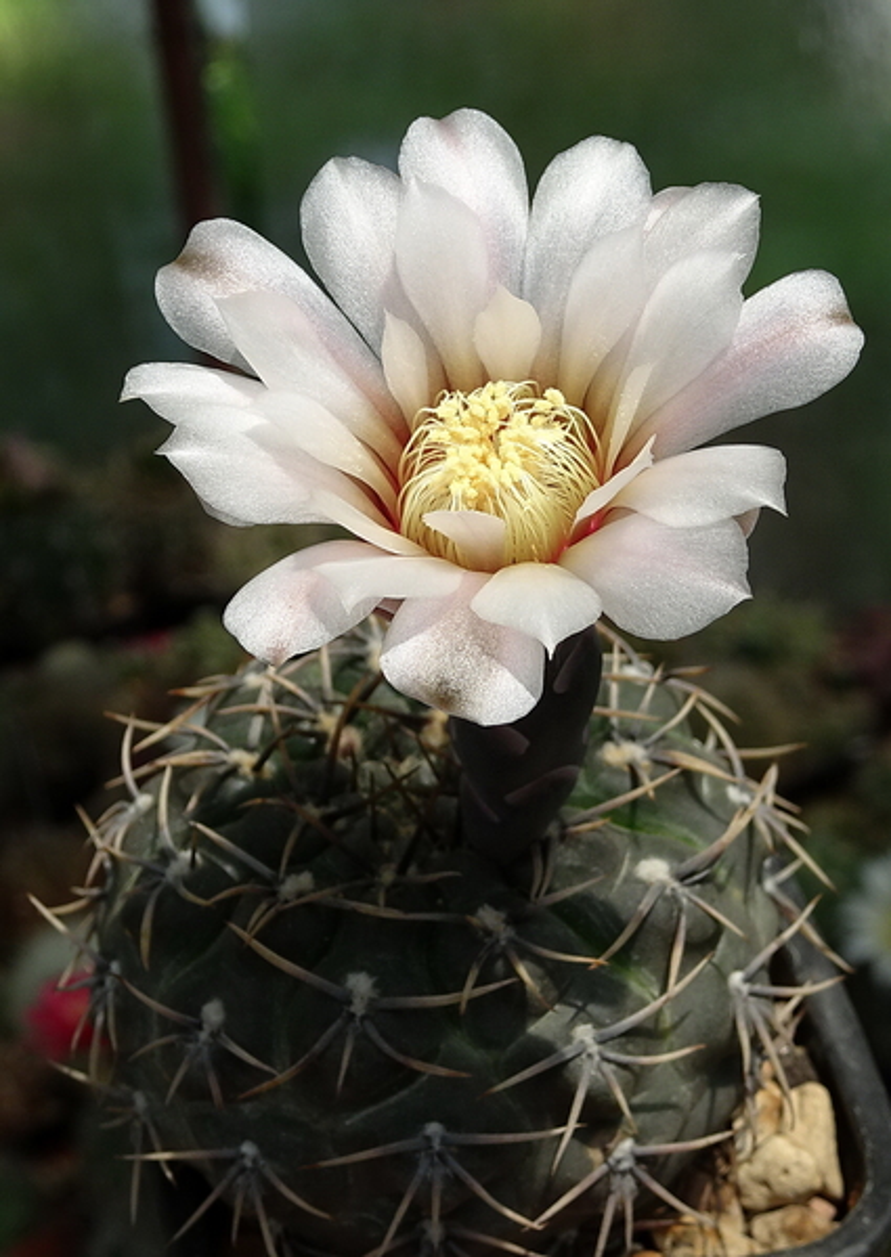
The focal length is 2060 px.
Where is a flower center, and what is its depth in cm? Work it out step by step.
Pixel: (500, 468)
Endpoints: (399, 478), (594, 455)
Apparent size = √((594 - 399)² + (478 - 455)²) = 196 px
Actual size ≈ 1.6 cm
Depth = focal length · actual size / apparent size = 2060 · 1.6 / 196 = 16.8 cm
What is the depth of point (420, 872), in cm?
18.8
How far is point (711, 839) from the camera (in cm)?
19.9
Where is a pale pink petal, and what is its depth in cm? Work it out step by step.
Pixel: (256, 453)
Endpoints: (131, 373), (418, 554)
Apparent size = √((418 - 131)² + (554 - 373)²) = 339 px
Actual size ≈ 2.6 cm
Depth = focal length · actual size / apparent size = 2060 · 2.6 / 339 = 15.8 cm
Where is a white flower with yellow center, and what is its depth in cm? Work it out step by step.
Pixel: (489, 405)
Endpoints: (168, 443), (854, 361)
Apparent size = √((854 - 168)² + (443 - 361)²) = 691 px
Actual size ≈ 5.6 cm
Depth = focal length · actual size / apparent size = 2060 · 5.6 / 691 = 16.7 cm
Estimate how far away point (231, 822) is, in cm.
19.8
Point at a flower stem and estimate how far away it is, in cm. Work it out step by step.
Pixel: (529, 757)
Endpoints: (476, 849), (596, 631)
Apparent size = √((596 - 476)² + (849 - 631)²) = 249 px
Actual size ≈ 2.1 cm
Depth = focal length · actual size / apparent size = 2060 · 2.1 / 249 = 17.4 cm
